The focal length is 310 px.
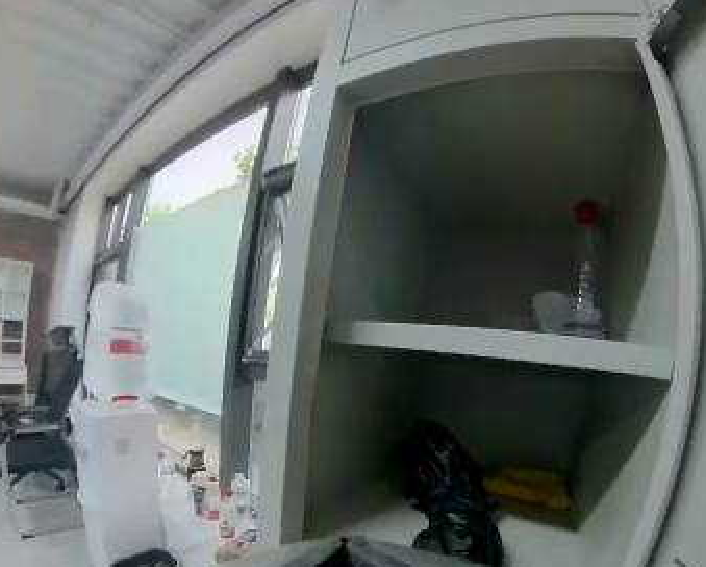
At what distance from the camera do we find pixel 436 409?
51.9cm

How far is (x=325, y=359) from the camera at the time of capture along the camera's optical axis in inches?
11.21

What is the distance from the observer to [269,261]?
1.407 m

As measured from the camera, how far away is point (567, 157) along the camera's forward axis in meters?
0.324

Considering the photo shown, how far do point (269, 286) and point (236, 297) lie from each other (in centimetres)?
15.3

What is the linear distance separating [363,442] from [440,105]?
13.93 inches

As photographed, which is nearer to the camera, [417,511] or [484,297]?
[417,511]

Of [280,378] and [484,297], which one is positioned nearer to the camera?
[280,378]

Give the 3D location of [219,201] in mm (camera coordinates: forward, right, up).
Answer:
(1745, -733, 484)

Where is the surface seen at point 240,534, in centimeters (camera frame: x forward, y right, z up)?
(86.1, -42.6, -88.6)

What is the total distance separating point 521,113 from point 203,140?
89.44 inches

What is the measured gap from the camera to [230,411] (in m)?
1.201

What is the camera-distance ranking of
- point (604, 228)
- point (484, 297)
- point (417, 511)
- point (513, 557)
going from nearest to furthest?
point (513, 557), point (417, 511), point (604, 228), point (484, 297)

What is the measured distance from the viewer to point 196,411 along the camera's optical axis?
1.499 metres

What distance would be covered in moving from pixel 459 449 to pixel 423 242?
297 mm

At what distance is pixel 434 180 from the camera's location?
0.418 meters

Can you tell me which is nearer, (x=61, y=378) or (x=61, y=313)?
(x=61, y=378)

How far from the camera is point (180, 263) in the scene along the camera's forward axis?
72.37 inches

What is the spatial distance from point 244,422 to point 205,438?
1.311 ft

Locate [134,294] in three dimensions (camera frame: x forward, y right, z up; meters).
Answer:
(1.091, -0.836, -0.001)

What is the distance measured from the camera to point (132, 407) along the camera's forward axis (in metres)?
0.994

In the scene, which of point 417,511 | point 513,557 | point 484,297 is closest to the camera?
point 513,557

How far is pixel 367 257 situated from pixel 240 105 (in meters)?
2.011
